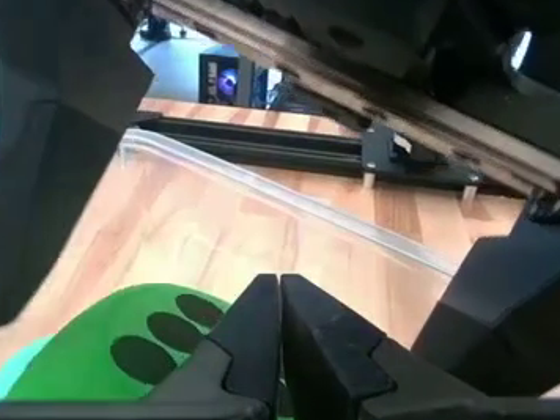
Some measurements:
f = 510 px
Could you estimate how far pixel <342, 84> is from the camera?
Approx. 10.2 cm
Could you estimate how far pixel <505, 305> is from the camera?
Approx. 9.0 cm
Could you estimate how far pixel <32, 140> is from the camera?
Approx. 9.7 cm
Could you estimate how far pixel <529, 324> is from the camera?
Approx. 8.8 cm
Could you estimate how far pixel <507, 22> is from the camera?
Approx. 8.6 cm
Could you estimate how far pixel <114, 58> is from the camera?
Approx. 11.2 cm
